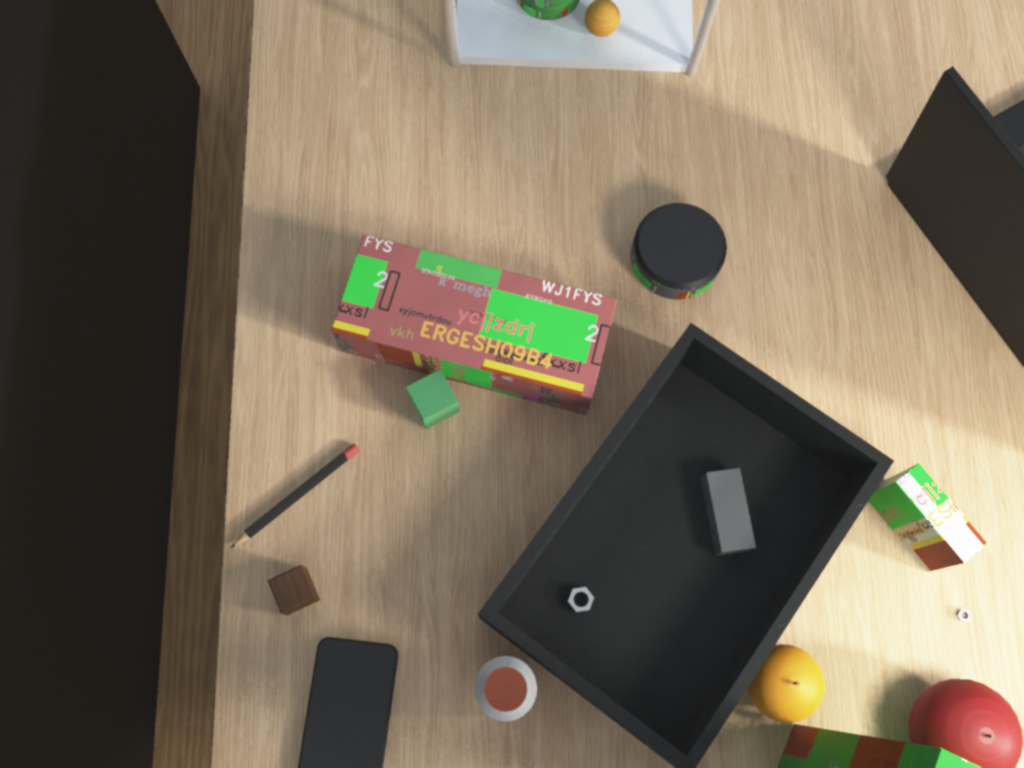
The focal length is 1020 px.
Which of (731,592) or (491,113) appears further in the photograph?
(491,113)

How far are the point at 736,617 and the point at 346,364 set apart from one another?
1.342 ft

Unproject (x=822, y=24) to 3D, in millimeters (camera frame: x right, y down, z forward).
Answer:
(314, -364, 1035)

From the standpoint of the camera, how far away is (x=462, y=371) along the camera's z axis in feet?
2.920

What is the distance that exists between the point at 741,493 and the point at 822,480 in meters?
0.084

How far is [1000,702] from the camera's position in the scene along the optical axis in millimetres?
793

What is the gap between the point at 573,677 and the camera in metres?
0.787

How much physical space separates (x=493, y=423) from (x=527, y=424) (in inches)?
1.20

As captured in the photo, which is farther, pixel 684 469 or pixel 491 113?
pixel 491 113

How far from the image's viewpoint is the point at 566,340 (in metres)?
0.877

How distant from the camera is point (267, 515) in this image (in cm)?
88.5

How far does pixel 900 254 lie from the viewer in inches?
38.08

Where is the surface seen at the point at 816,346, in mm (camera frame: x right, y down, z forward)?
(280, -34, 941)

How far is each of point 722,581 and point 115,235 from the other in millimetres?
912

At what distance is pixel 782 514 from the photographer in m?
0.895

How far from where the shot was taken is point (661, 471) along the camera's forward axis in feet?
2.968

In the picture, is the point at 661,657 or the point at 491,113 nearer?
the point at 661,657
